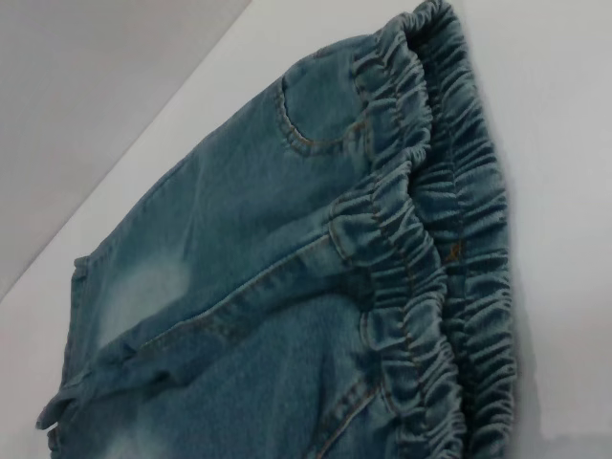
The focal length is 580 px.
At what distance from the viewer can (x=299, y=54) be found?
15.03 inches

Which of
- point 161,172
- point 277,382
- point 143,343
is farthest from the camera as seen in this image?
point 161,172

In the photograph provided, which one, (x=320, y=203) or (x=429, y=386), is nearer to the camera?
(x=429, y=386)

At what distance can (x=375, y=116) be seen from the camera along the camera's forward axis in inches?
11.10

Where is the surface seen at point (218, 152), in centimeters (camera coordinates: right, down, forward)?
(-6.8, -5.7, 41.6)

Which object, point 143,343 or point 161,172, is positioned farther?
point 161,172

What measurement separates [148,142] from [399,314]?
0.407 m

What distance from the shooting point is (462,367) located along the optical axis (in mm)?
218

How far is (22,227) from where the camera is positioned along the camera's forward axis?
726mm

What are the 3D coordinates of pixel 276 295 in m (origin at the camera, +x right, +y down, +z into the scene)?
(-0.018, 0.033, 0.290)

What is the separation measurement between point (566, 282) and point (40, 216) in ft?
2.158

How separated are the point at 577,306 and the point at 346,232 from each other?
95 millimetres

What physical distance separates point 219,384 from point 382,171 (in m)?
0.161

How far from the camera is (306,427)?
0.870 feet

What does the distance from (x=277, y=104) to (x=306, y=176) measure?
0.064 meters

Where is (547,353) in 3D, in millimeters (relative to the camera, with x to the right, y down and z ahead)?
(81, 42, 201)

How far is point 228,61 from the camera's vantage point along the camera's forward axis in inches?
18.51

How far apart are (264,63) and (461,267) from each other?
0.250 meters

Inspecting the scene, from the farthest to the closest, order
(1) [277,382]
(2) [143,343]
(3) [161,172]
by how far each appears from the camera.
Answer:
1. (3) [161,172]
2. (2) [143,343]
3. (1) [277,382]

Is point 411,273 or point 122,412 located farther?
point 122,412

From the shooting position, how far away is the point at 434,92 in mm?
266

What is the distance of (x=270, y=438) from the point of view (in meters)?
0.285

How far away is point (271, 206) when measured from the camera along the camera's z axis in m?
0.344
